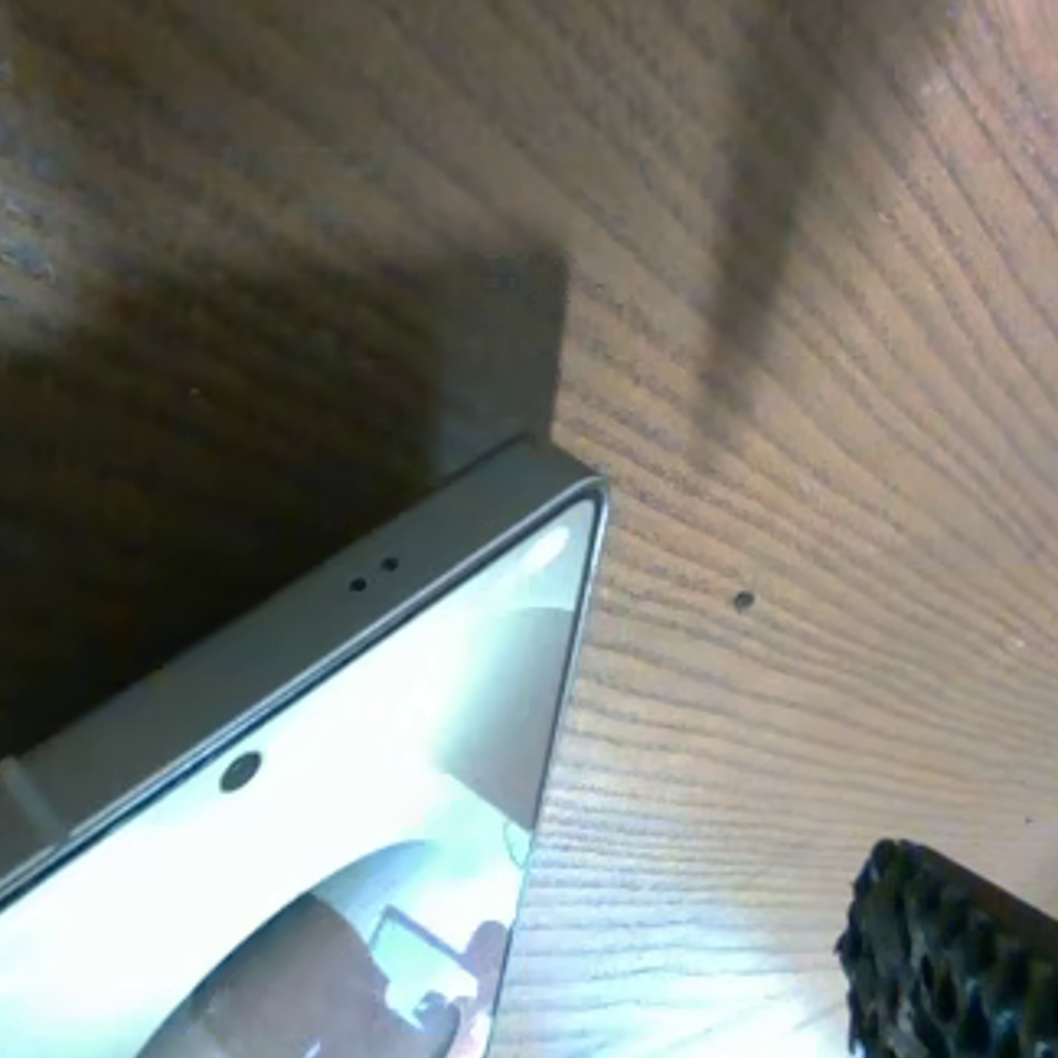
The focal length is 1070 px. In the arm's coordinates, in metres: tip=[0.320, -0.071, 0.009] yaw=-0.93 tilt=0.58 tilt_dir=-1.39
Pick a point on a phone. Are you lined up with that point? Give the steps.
Phone: pixel (187, 929)
Where the gripper would land: (342, 856)
Offset right in the image ≈ -0.017 m
Offset up in the image ≈ 0.006 m (measured in the arm's xy plane; from this camera angle, the point appears below the landing spot)
Image right, in the arm's axes = (cos(yaw), sin(yaw)) = (cos(-0.93), sin(-0.93)) = (0.598, -0.802)
Image up, in the arm's axes = (-sin(yaw), cos(yaw)) = (0.802, 0.598)
Move = offset right × image right + offset up × image up = -0.017 × (0.598, -0.802) + 0.006 × (0.802, 0.598) = (-0.005, 0.017) m
Goal = tip + move = (0.320, -0.071) + (-0.005, 0.017) = (0.315, -0.054) m
Length of the move = √((-0.005)² + 0.017²) = 0.018 m
Lined up (within 0.02 m)? 0.018 < 0.02, so yes
